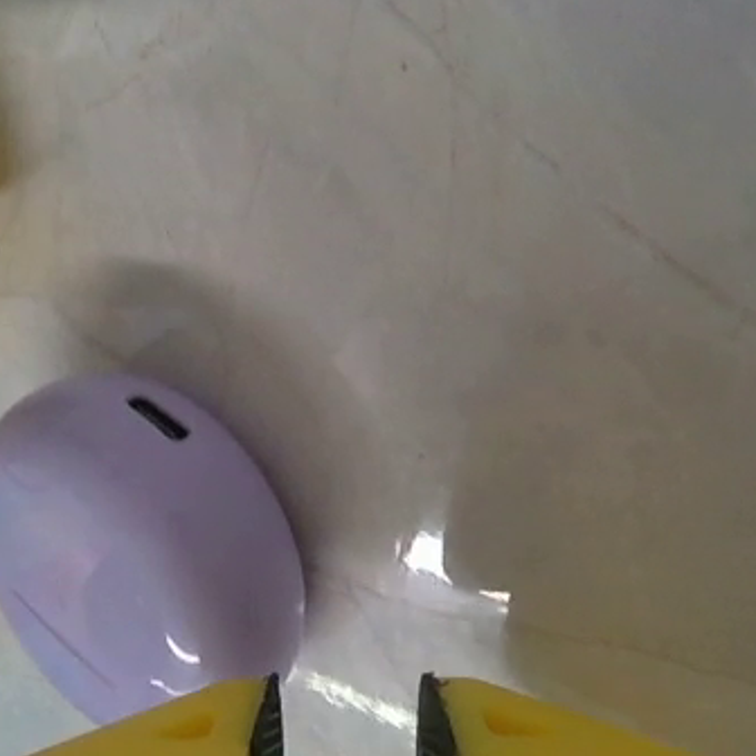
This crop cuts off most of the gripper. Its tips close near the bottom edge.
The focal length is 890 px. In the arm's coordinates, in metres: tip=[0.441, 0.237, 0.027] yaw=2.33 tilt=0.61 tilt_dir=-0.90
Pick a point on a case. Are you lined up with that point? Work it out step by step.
Case: pixel (138, 547)
Spot straight below the gripper: (418, 647)
Error right in the image ≈ -0.023 m
Error up in the image ≈ 0.016 m
Image right, in the arm's axes = (cos(yaw), sin(yaw)) = (cos(2.33), sin(2.33)) = (-0.688, 0.725)
Image up, in the arm's axes = (-sin(yaw), cos(yaw)) = (-0.725, -0.688)
Move = error right · image right + error up · image up = -0.023 · (-0.688, 0.725) + 0.016 · (-0.725, -0.688) = (0.004, -0.028) m
Target = tip + move = (0.441, 0.237) + (0.004, -0.028) = (0.445, 0.209) m
Length of the move = √(0.004² + (-0.028)²) = 0.028 m
Lined up (within 0.02 m)? 0.028 ≥ 0.02, so no
